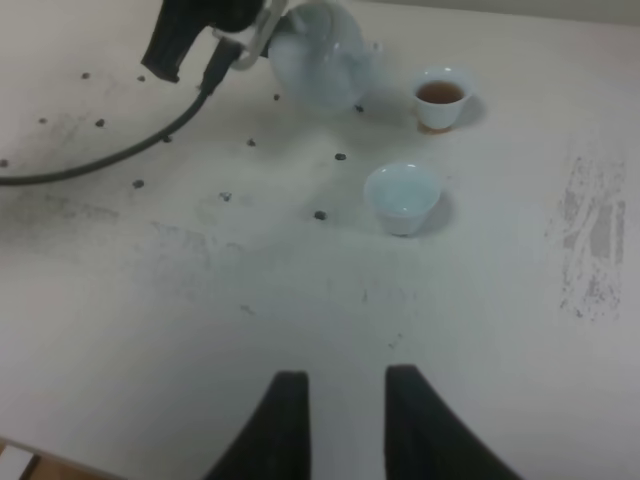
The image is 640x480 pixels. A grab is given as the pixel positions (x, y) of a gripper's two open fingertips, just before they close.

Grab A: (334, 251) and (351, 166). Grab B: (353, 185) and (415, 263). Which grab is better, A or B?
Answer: B

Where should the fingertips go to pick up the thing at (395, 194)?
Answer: [[350, 208], [451, 215]]

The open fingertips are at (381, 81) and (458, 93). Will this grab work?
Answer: No

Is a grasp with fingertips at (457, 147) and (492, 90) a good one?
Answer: No

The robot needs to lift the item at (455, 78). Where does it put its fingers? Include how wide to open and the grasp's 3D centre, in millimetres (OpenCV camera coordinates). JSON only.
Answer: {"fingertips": [[395, 105], [482, 112]], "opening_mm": 76, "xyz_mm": [106, -103, 452]}

